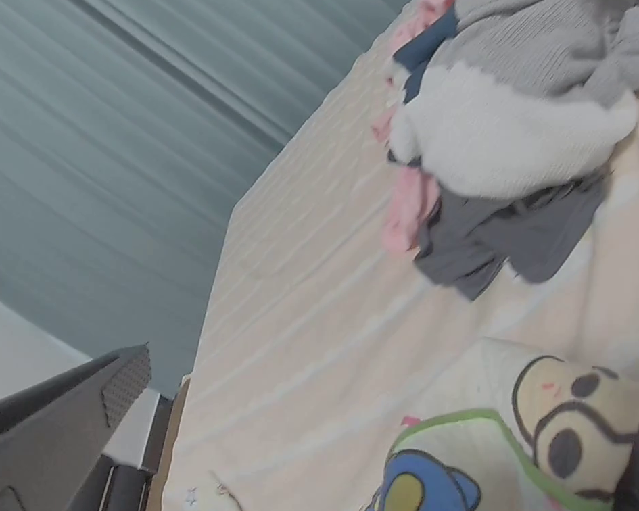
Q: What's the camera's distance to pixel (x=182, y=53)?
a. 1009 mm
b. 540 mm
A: a
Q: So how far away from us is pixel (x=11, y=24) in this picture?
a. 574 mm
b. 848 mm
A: b
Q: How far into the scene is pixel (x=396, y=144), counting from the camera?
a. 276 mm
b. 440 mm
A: a
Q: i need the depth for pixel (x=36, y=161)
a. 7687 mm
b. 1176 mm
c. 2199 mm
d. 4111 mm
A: b
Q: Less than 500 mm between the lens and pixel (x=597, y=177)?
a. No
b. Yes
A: b
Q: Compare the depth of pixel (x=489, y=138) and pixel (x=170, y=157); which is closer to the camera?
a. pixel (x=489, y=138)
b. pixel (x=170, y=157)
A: a
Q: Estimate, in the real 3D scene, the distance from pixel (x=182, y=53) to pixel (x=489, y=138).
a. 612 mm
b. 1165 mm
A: b
